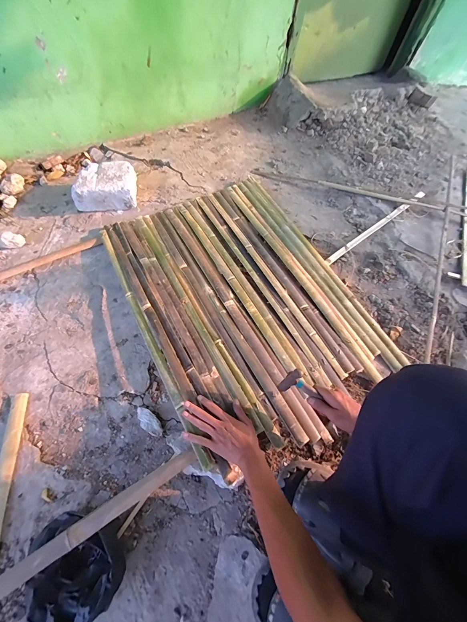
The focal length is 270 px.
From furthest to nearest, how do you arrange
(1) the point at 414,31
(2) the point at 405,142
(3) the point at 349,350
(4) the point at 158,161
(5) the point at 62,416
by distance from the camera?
(1) the point at 414,31 > (2) the point at 405,142 > (4) the point at 158,161 > (3) the point at 349,350 > (5) the point at 62,416

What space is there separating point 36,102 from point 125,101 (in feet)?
1.197

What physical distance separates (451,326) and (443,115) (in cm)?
169.7

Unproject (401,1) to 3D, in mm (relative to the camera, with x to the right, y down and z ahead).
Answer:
(968, -1792, 1534)

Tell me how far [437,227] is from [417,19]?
1564mm

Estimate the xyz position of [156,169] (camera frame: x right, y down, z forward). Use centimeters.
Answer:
(-36.5, -67.2, 126.5)

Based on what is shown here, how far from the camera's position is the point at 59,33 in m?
0.984

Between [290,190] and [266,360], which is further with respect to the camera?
[290,190]

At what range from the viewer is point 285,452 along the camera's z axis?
2.286ft

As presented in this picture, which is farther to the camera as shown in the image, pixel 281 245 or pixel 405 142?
pixel 405 142

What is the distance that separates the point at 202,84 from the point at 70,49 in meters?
0.583

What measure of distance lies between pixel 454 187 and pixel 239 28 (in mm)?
1310

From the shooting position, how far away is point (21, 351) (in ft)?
2.654

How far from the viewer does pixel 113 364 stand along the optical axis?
78.4 cm

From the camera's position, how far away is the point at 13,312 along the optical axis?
0.876 meters

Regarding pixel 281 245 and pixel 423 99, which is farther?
pixel 423 99

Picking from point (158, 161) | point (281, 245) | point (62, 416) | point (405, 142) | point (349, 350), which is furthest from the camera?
point (405, 142)

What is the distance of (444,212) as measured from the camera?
4.000 feet

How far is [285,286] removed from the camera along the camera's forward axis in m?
0.919

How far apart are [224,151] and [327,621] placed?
5.181 feet

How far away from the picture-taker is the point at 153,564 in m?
0.581

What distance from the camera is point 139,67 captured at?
116.9 cm

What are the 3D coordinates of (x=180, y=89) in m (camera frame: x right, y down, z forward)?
(-0.265, -1.107, 1.326)
